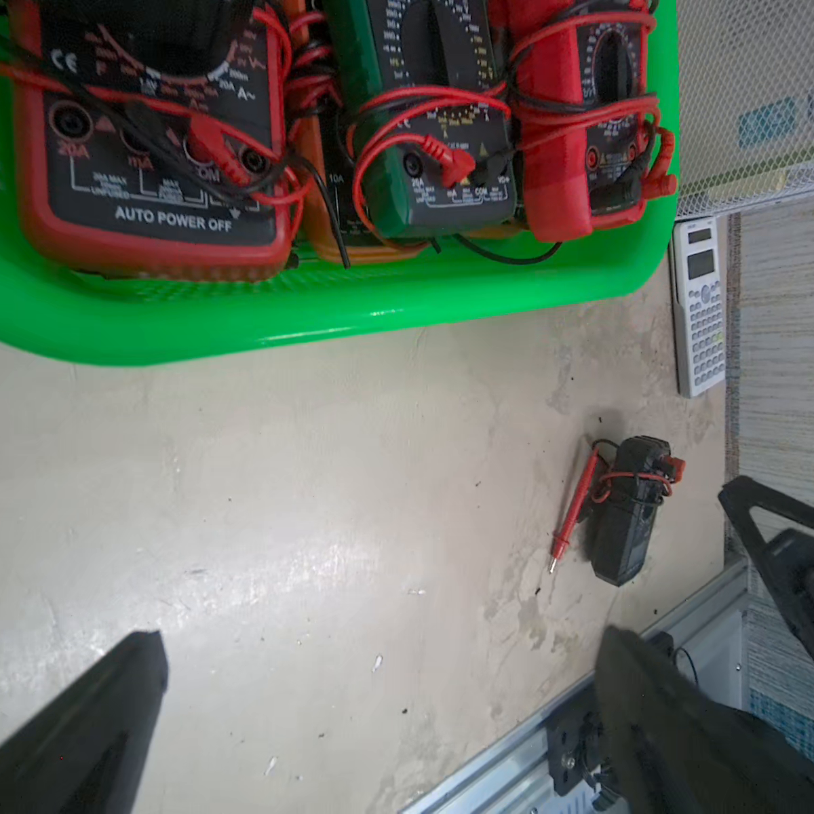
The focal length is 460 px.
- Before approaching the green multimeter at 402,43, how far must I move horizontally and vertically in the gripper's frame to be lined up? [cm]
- 0.8 centimeters right, 12.4 centimeters up.
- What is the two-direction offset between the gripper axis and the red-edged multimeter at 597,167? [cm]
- 10.9 centimeters right, 8.0 centimeters up.
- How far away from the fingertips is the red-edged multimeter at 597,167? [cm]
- Around 23.5 centimeters.
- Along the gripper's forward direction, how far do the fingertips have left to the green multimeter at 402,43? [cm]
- Around 16.4 centimeters.
